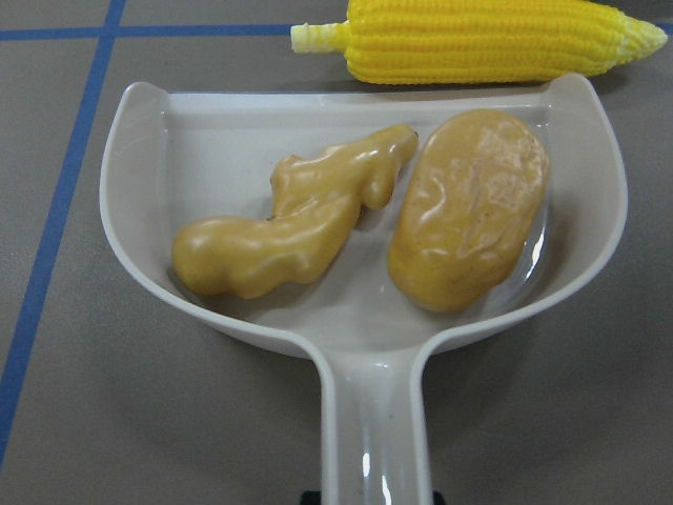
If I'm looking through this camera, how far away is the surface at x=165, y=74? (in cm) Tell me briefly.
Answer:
The surface at x=165, y=74 sits 29.6 centimeters from the camera.
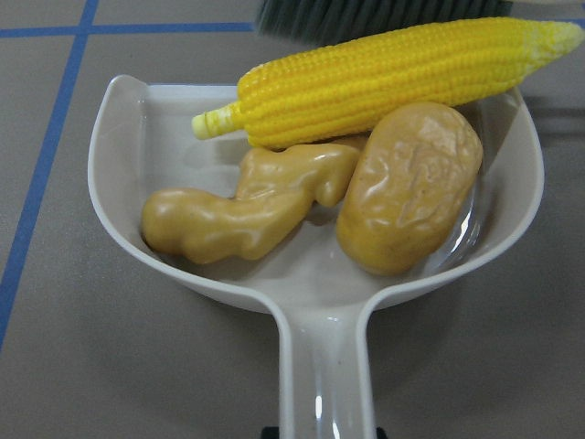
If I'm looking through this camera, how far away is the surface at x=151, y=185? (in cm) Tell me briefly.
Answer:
The surface at x=151, y=185 sits 24.9 centimeters from the camera.
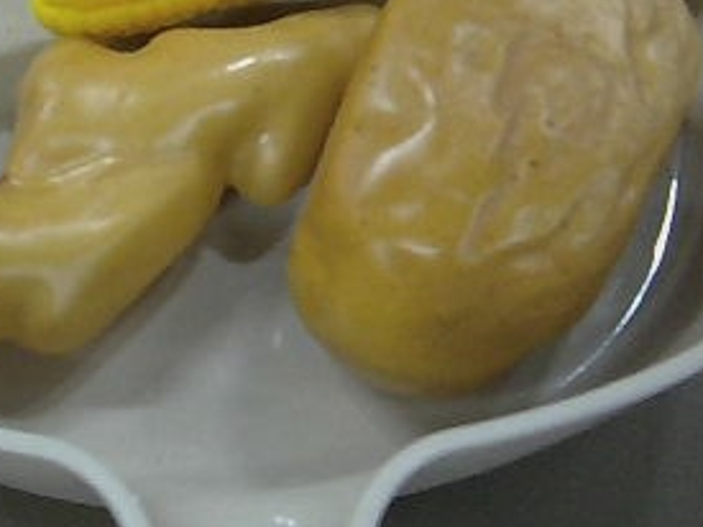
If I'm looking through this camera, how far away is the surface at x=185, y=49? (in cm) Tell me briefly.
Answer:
The surface at x=185, y=49 sits 21.5 centimeters from the camera.
